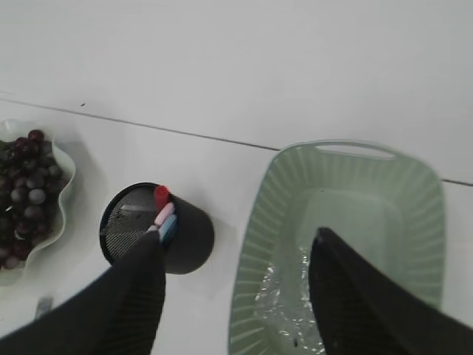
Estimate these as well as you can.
(1) Which one are the fingertips closer to: the grape near (18, 192) or the basket near (347, 186)?
Solution: The basket is closer.
(2) What's the forward offset of the plate near (63, 186) from the fingertips along the tool axis (centimeters)?
Solution: Approximately 32.2 cm.
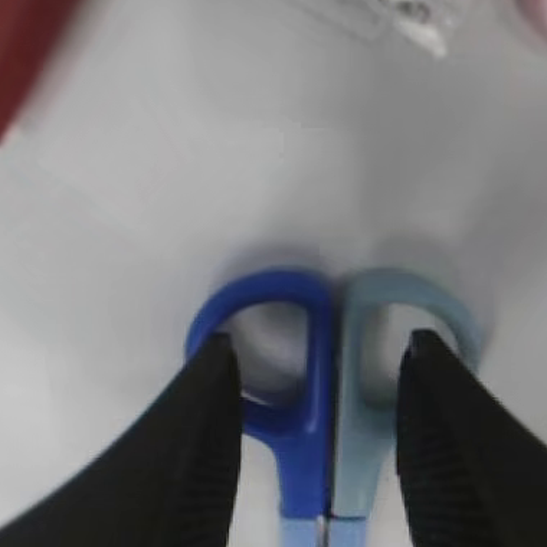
(3) Which one are the fingertips closer to: the blue-handled scissors near (323, 377) or the dark red glue tube near (10, 16)?
Solution: The blue-handled scissors is closer.
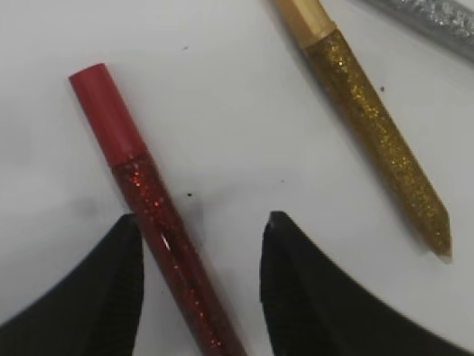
(4) Which one are the fingertips closer to: the red glitter glue pen near (153, 214) or the gold glitter glue pen near (357, 99)?
Solution: The red glitter glue pen is closer.
